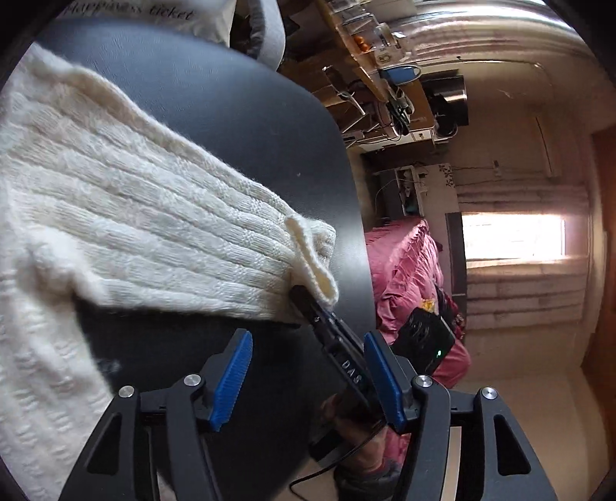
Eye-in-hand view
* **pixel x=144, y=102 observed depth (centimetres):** 11.7
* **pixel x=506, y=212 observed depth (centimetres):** 180.9
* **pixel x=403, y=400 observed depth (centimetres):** 7.1
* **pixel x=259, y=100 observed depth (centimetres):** 22.8
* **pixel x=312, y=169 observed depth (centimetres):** 31.6
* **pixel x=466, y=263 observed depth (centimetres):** 223.0
